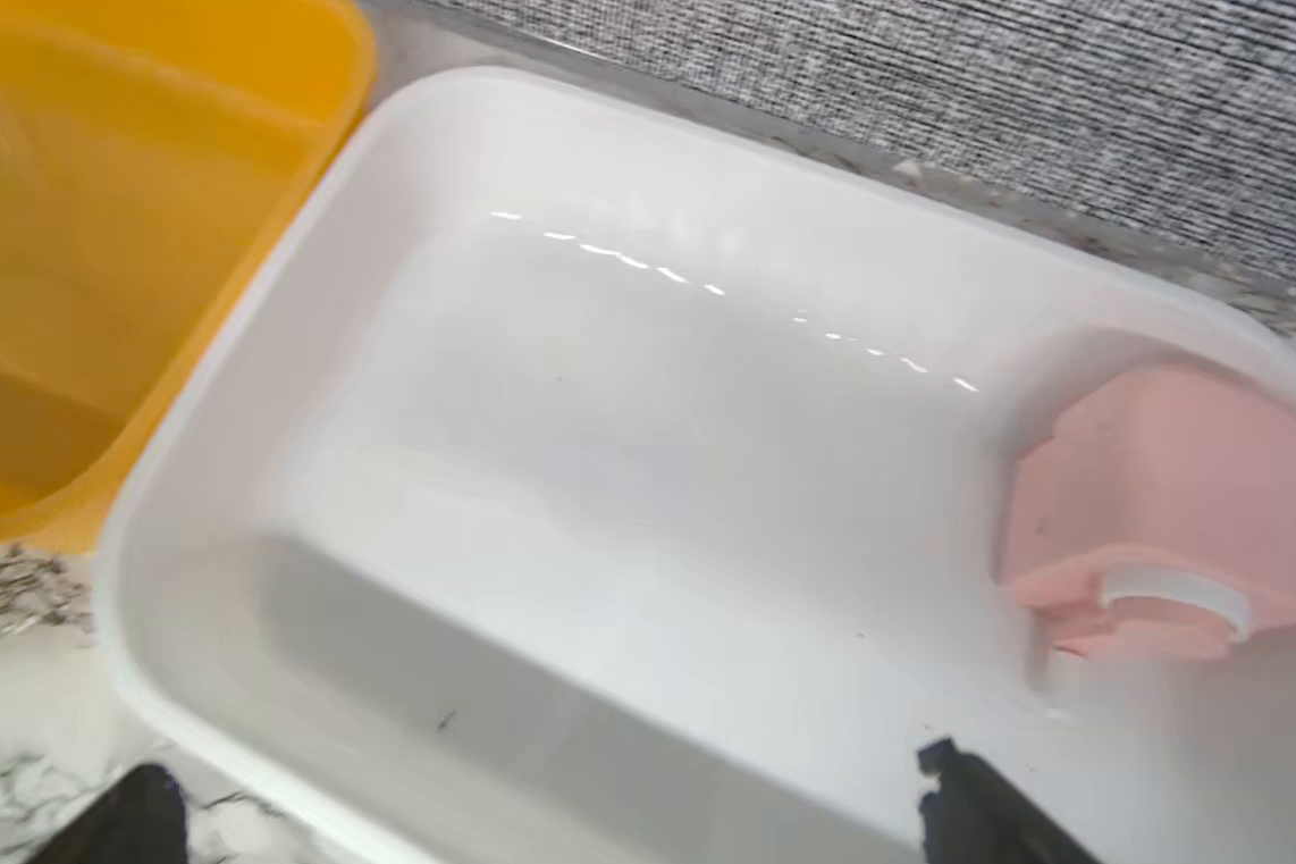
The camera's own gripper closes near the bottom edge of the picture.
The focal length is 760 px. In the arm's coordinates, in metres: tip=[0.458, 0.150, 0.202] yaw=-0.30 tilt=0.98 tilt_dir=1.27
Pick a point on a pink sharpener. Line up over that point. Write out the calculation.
Pink sharpener: pixel (1159, 525)
Going straight down, the gripper lands at: (549, 833)
Gap right in the picture ≈ 0.173 m
Gap up in the picture ≈ 0.073 m
Picture right, in the arm's axes = (cos(yaw), sin(yaw)) = (cos(-0.30), sin(-0.30)) = (0.955, -0.296)
Picture up, in the arm's axes = (-sin(yaw), cos(yaw)) = (0.296, 0.955)
Move = gap right × picture right + gap up × picture up = 0.173 × (0.955, -0.296) + 0.073 × (0.296, 0.955) = (0.187, 0.019) m
New position = tip + move = (0.458, 0.150) + (0.187, 0.019) = (0.645, 0.169) m
Length of the move = √(0.187² + 0.019²) = 0.188 m
Already lined up (within 0.02 m)? 0.188 ≥ 0.02, so no
